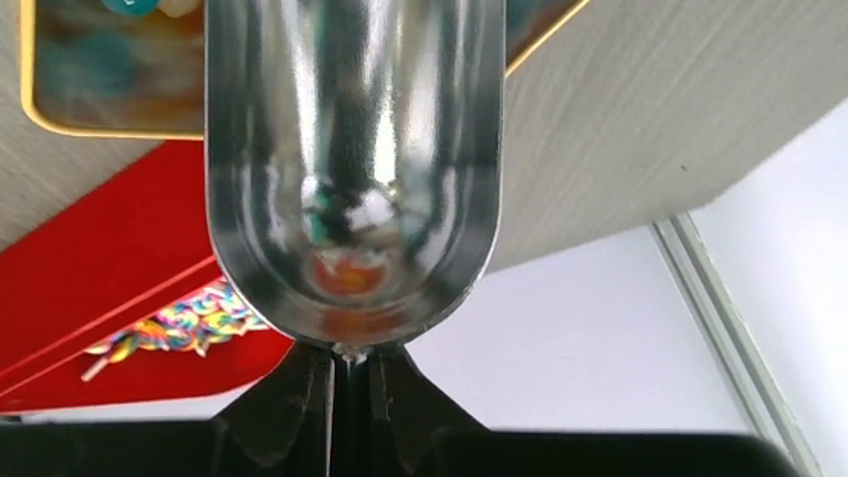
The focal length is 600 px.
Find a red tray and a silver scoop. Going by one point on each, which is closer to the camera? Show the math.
Red tray: pixel (129, 249), depth ≈ 22.6 cm
Silver scoop: pixel (356, 0), depth ≈ 10.4 cm
Compare the depths: 10.4 < 22.6
Closer: silver scoop
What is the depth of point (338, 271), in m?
0.115
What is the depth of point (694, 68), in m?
0.306
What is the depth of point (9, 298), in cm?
25.5
